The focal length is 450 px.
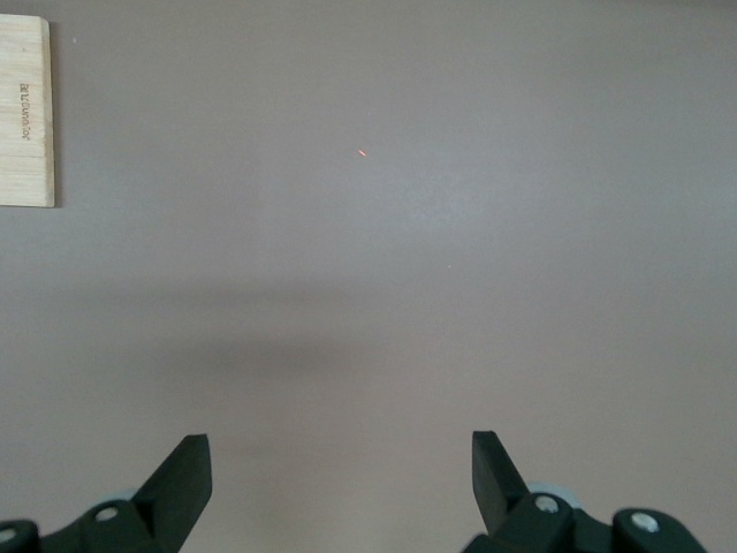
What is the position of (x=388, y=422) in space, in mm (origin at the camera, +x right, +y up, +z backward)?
(24, -202, -625)

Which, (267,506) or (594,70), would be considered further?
(267,506)

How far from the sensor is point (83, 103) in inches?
22.97

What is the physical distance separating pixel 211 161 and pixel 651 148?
59.4 centimetres

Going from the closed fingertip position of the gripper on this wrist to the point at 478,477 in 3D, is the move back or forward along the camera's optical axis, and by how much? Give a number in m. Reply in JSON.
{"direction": "back", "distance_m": 0.022}

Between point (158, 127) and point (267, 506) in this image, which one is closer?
point (158, 127)

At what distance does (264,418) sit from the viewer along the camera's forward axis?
622mm

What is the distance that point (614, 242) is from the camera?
24.01 inches

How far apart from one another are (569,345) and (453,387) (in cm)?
17.3

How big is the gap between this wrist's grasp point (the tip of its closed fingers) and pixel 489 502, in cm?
5.7

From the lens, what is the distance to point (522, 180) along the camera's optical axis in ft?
1.973

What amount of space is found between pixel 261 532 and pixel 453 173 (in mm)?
573

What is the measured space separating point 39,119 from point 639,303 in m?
0.837

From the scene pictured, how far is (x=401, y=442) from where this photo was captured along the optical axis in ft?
2.060

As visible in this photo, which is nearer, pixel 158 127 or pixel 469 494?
pixel 158 127

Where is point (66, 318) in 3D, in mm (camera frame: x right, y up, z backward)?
(-419, -55, -606)

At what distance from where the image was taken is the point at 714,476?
0.640 meters

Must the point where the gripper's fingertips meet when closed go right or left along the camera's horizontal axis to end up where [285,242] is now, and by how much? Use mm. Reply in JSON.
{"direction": "left", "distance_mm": 106}

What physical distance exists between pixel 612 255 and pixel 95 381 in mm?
737

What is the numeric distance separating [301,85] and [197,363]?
0.401 metres

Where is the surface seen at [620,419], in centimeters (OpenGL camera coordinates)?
(35.5, -20.2, -63.0)

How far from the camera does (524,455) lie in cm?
63.2

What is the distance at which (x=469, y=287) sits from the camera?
0.612m

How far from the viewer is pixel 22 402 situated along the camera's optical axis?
2.014ft

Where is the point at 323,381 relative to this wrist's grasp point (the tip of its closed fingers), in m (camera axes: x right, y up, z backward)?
(-0.056, -0.084, -0.455)
